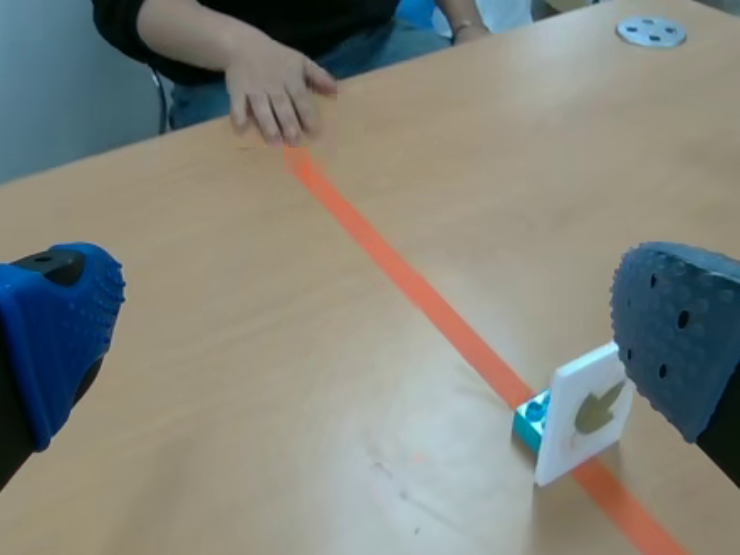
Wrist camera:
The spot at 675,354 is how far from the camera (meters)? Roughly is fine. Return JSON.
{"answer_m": 0.10}
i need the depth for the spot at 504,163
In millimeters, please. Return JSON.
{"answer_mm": 586}
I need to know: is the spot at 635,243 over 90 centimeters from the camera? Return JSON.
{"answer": false}
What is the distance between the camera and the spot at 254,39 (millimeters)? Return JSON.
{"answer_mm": 686}
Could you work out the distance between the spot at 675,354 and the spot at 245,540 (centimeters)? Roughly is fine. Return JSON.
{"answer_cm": 30}
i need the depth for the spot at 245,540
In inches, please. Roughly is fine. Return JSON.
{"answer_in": 14}
